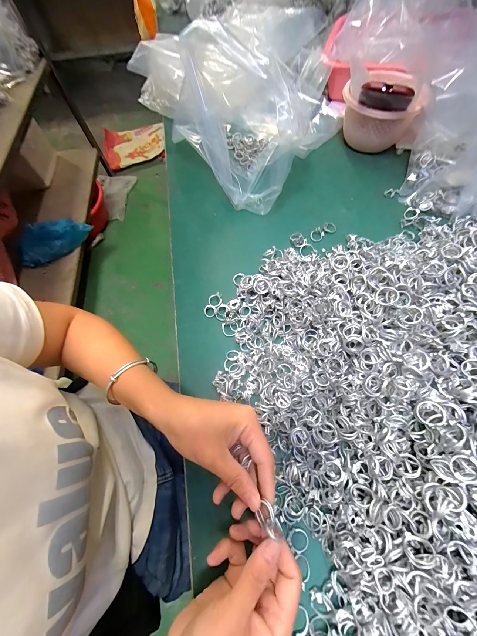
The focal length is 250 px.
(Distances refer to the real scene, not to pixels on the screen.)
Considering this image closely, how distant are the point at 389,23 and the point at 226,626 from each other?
95.2 centimetres

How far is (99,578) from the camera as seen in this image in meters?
0.27

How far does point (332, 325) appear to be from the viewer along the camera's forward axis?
0.30 metres

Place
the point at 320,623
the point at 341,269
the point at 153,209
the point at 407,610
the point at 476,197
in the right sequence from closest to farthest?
1. the point at 407,610
2. the point at 320,623
3. the point at 341,269
4. the point at 476,197
5. the point at 153,209

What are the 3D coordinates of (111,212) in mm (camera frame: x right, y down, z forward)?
(-695, -576, 1374)

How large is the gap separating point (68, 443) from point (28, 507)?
0.148 ft

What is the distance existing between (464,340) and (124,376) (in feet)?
1.15

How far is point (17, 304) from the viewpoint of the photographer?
0.814 feet

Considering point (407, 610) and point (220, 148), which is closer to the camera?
point (407, 610)

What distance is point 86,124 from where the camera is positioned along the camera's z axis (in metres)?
1.68

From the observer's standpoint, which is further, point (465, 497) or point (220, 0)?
point (220, 0)

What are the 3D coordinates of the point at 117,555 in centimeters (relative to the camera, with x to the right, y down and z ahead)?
(-14.1, 27.7, 29.4)

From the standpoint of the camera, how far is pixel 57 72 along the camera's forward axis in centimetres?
146.9

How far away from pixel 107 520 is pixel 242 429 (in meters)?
0.21

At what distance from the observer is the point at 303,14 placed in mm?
600

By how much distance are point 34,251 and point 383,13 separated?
129.1 centimetres

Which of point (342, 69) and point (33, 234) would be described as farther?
point (33, 234)

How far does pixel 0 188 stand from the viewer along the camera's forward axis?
3.644 feet

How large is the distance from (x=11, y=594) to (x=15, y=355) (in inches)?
6.86

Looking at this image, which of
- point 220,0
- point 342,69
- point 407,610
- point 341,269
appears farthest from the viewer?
point 220,0

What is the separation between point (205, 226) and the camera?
481mm

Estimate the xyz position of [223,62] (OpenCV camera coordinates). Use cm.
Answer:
(-3.2, -53.5, 52.7)

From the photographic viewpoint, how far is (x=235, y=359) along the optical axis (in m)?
0.34
